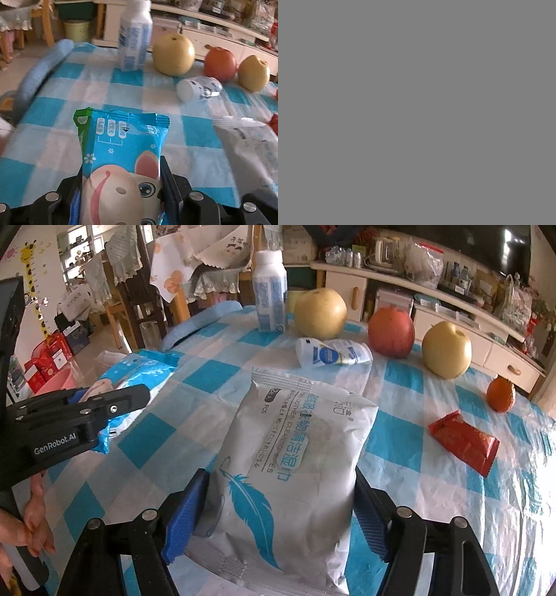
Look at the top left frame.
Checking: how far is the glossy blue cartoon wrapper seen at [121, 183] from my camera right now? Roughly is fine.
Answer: Looks like 9 cm.
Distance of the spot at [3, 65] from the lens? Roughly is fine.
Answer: About 110 cm.
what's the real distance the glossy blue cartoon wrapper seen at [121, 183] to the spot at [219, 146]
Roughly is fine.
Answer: Roughly 18 cm in a straight line.
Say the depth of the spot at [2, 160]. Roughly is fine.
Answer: 16 cm, roughly.
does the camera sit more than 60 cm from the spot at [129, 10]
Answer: no
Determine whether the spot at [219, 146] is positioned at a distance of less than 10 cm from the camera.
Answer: no
